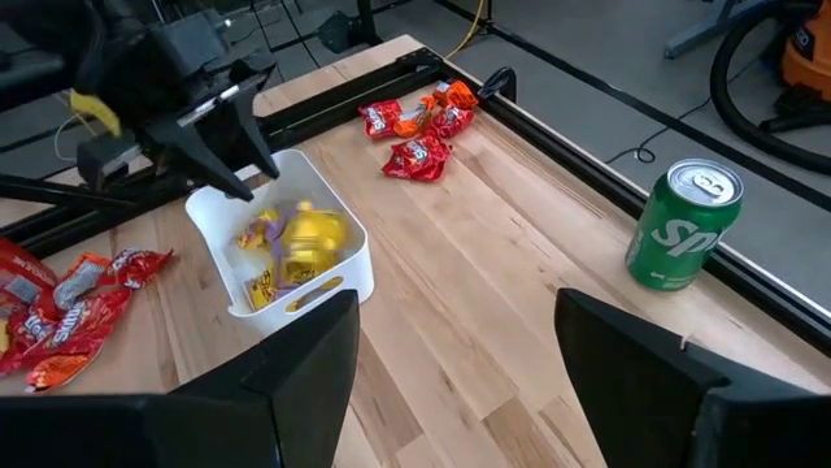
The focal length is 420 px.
<question>I'm trying to tell which is farther from the camera, the green can or the shiny red candy packet at pixel [382, 112].
(A) the shiny red candy packet (B) the green can</question>
<answer>(A) the shiny red candy packet</answer>
<question>Does the width of the shiny red candy packet at pixel [382, 112] exceed 4 in?
(A) Yes (B) No</question>
<answer>(B) No</answer>
<question>Calculate the distance from the shiny red candy packet at pixel [382, 112] to the white bin at pixel [221, 213].
(A) 11 in (B) 18 in</question>
<answer>(A) 11 in</answer>
